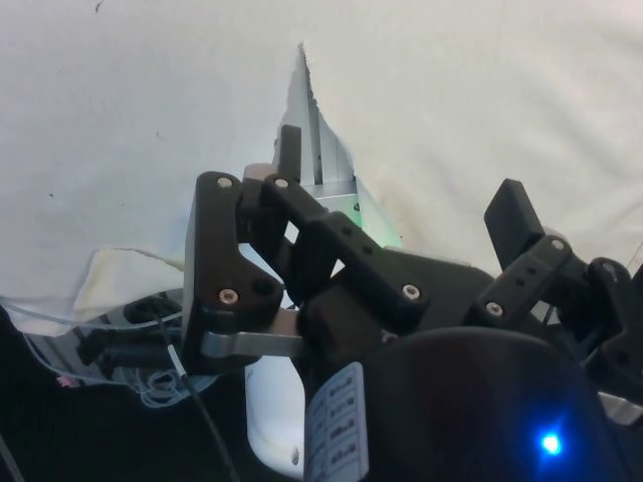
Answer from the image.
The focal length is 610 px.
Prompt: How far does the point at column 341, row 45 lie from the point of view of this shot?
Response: ~511 millimetres

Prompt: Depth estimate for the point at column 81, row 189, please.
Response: ~598 millimetres

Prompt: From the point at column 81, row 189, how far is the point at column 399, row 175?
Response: ~315 millimetres

